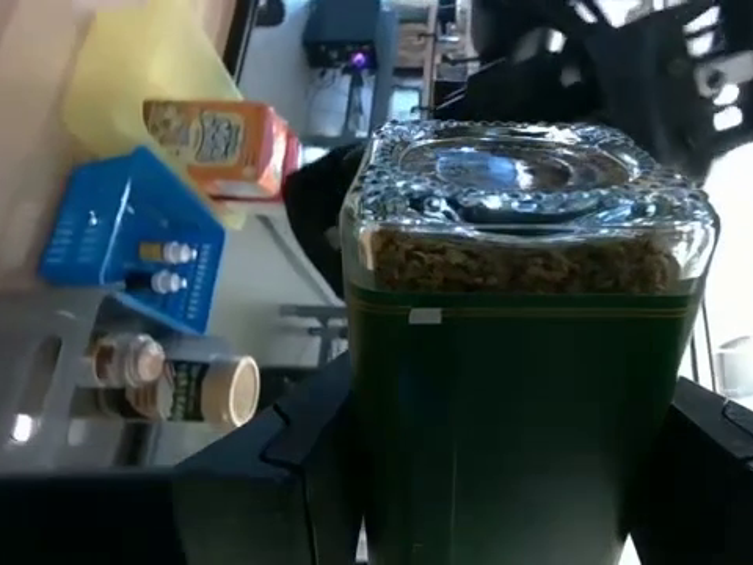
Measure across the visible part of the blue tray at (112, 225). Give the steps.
True size ≈ 14.7 cm
Edges: (62, 202), (220, 260)
Apparent size = √((220 − 62)² + (260 − 202)²) = 168 px
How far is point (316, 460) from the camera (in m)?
0.064
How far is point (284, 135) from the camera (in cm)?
47.1
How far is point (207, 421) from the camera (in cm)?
40.9
